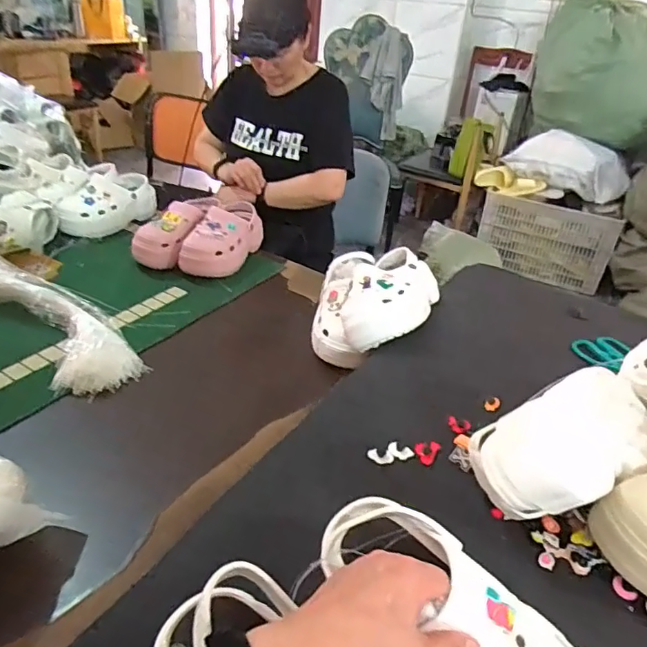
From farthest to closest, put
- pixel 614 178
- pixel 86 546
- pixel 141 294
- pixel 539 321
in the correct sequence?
pixel 614 178, pixel 141 294, pixel 539 321, pixel 86 546

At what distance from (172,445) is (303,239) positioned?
2.487 feet

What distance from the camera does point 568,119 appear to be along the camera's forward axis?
2.550 metres

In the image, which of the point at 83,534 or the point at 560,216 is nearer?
the point at 83,534

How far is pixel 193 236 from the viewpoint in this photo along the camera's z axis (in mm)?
1130

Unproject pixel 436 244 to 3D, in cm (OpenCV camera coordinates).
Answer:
(29.9, -21.0, 141.5)

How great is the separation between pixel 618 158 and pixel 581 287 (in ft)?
1.976

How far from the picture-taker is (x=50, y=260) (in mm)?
1139

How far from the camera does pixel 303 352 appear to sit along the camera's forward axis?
1029 mm

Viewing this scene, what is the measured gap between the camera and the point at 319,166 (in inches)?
54.78

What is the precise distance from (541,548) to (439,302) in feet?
1.545

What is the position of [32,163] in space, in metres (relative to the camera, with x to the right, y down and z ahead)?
(-0.699, -0.386, 1.274)

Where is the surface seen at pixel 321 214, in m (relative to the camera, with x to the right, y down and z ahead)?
(-0.007, -0.310, 1.520)

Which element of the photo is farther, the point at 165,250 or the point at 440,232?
the point at 440,232

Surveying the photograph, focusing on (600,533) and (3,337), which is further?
(3,337)

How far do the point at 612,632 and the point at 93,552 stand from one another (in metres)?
0.526

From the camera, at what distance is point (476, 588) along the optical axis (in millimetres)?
374

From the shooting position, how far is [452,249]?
139.0 centimetres

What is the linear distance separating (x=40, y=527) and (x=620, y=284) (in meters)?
2.494

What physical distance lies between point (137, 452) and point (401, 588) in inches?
22.02

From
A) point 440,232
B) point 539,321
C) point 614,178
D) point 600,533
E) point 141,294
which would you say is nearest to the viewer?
point 600,533

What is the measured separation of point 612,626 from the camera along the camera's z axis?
47.1 centimetres

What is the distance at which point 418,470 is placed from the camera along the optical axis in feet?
2.004
